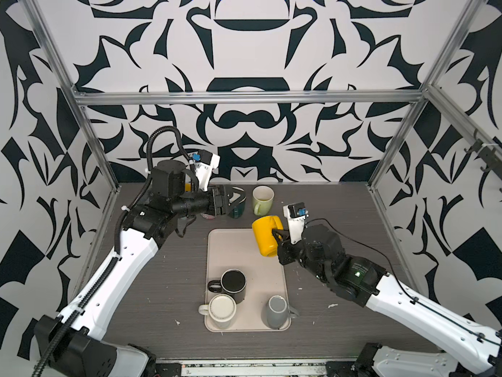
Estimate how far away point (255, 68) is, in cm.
89.5
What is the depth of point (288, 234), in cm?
63.9
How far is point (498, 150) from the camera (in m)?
0.685
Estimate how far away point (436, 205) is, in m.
0.898
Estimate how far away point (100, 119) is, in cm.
102.6
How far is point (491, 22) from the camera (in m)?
0.715
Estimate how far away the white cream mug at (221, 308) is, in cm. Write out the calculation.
Opposite edges: (211, 320), (231, 295)
Actual size ~ 9.0 cm
Apparent size = sqrt((231 - 211)**2 + (320 - 295)**2) = 32 px
Focal length ~ 270 px
Depth = focal length * actual size / apparent size = 270 * 9.0 / 32 = 75.9 cm
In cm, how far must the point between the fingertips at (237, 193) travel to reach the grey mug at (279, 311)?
35.9
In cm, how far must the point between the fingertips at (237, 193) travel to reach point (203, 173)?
11.0
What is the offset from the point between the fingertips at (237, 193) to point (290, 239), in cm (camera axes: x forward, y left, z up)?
-5.7, -12.1, -11.1
